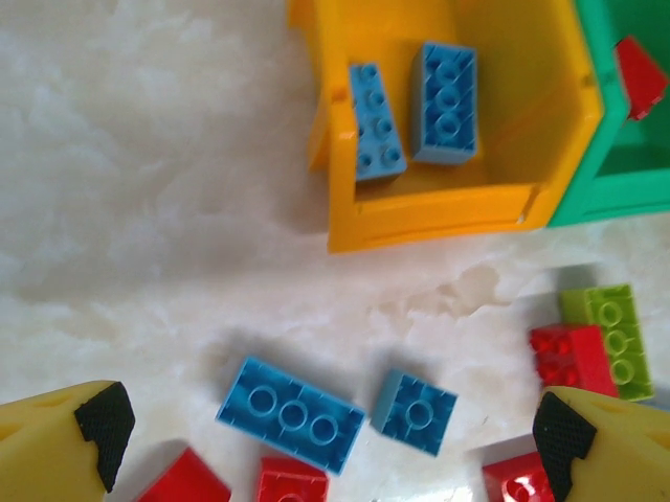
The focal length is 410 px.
<question>If you extend the line from the blue lego at (277, 408) through the studded blue brick at (443, 68) beyond the studded blue brick at (443, 68), does it keep heading left or right horizontally?
1: left 2: right</question>
<answer>2: right</answer>
<question>To tow the studded blue brick at (443, 68) toward the nearer side edge of the picture, do you pull it right?
1: yes 2: no</question>
<answer>1: yes</answer>
